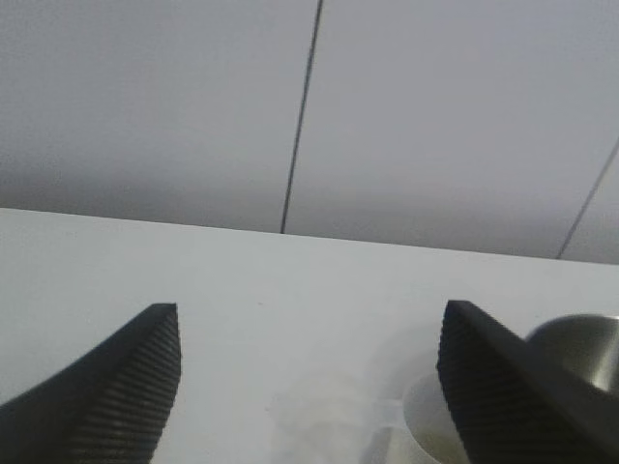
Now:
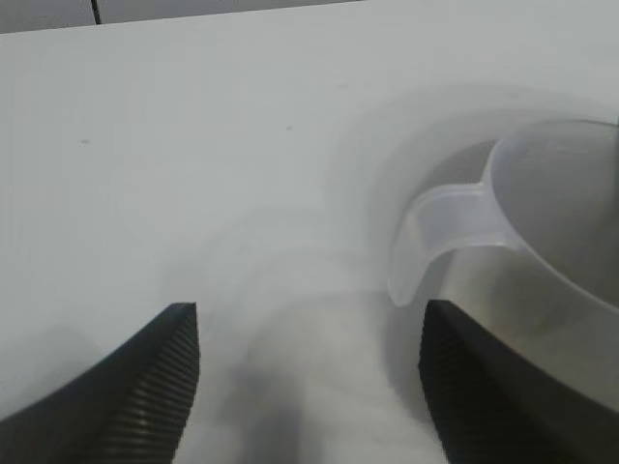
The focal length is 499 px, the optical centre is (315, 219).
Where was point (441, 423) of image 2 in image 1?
on the gripper
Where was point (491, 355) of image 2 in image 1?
on the gripper
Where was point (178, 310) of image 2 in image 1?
on the gripper
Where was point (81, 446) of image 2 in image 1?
on the gripper
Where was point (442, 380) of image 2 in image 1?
on the gripper
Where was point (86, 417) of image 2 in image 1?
on the gripper
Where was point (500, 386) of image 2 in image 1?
on the gripper
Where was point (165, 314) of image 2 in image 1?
on the gripper
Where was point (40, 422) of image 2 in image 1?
on the gripper
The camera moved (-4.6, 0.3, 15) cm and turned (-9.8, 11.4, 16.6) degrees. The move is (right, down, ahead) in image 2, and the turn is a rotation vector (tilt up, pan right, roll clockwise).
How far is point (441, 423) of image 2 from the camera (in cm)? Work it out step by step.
Match in image 1: it moves with the camera, so can't triangulate
Depth ≈ 11.0 cm
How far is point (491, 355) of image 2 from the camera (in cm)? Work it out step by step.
Match in image 1: it moves with the camera, so can't triangulate
Depth ≈ 9.2 cm
